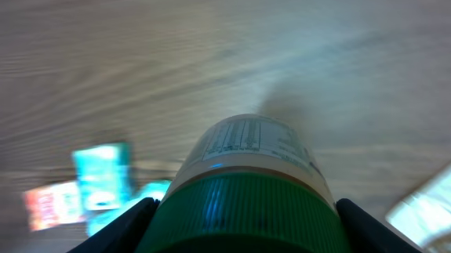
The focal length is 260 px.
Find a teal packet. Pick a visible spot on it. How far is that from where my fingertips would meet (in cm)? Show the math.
Where the fingertips would meet: at (248, 212), depth ≈ 9.5 cm
Teal packet: at (102, 160), depth ≈ 28.9 cm
Ahead = object depth − fingertip depth = 28.9 − 9.5 = 19.4 cm
Right of the fingertips ≈ -16.7 cm
Down from the fingertips ≈ 1.2 cm
Distance = √(ahead² + right² + down²) = √(19.4² + (-16.7)² + 1.2²) = 25.6 cm
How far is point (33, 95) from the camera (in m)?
0.33
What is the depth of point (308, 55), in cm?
27.5
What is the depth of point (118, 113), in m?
0.32
